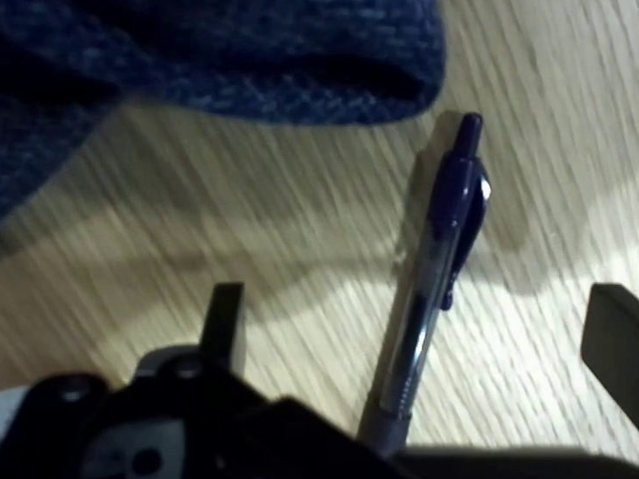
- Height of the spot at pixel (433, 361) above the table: 0.0 centimetres.
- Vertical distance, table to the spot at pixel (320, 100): 4.3 centimetres.
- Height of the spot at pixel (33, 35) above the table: 6.4 centimetres.
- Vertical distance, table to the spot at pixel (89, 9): 6.1 centimetres.
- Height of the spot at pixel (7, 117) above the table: 4.0 centimetres.
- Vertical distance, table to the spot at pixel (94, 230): 0.0 centimetres.
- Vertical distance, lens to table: 16.0 centimetres.
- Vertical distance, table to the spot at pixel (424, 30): 5.3 centimetres.
